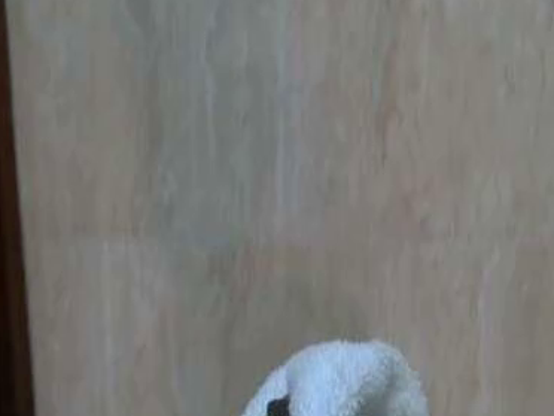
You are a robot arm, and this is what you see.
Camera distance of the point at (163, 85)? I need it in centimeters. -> About 34.3 centimeters
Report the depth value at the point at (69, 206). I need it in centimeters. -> About 35.1 centimeters
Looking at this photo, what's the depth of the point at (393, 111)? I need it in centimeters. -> About 33.8 centimeters
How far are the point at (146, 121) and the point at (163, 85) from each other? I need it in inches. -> About 0.9 inches
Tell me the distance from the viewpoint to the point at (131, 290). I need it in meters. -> About 0.356 meters
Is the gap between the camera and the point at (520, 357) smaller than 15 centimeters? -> No
